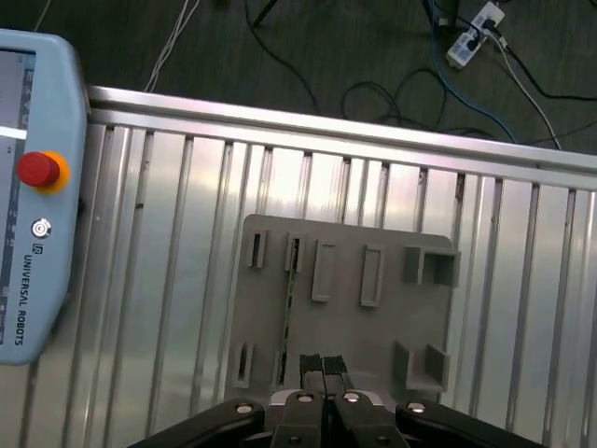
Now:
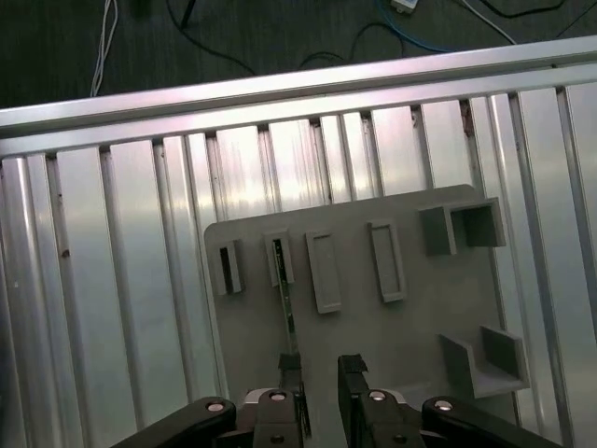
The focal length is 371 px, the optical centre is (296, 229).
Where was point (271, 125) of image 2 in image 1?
[315, 154]
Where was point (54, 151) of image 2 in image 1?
[153, 130]
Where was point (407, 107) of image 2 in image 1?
[417, 168]
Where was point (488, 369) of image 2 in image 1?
[421, 373]
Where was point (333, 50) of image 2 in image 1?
[382, 83]
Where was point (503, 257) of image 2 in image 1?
[458, 295]
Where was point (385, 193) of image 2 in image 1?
[384, 227]
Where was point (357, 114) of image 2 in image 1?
[380, 163]
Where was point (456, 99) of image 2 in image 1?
[456, 172]
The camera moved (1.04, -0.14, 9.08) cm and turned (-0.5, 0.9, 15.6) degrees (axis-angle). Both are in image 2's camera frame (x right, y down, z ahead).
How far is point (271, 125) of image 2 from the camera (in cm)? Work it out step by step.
In image 1: (315, 154)
Lens distortion: small
Corrected for the turn = (315, 154) rotated by (0.5, -0.9, -15.6) degrees = (288, 149)
Shift in y = 149 - 125 = 24 px
Pixels from centre = 149 - 229 = -80 px
Depth = (focal length * move down - pixels from centre * move ahead) / shift = (371 * (-0.14) - (-80) * 9.08) / 24 = (-51.94 - (-726.4)) / 24 = 674.46 / 24 = 28.1 cm
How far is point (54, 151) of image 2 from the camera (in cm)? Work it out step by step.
In image 1: (153, 130)
Lens distortion: small
Corrected for the turn = (153, 130) rotated by (0.5, -0.9, -15.6) degrees = (124, 169)
Shift in x = 124 - 54 = 70 px
Pixels from centre = 124 - 296 = -172 px
Depth = (focal length * move right - pixels from centre * move ahead) / shift = (371 * 1.04 - (-172) * 9.08) / 70 = (385.84 - (-1561.76)) / 70 = 1947.6 / 70 = 27.8 cm
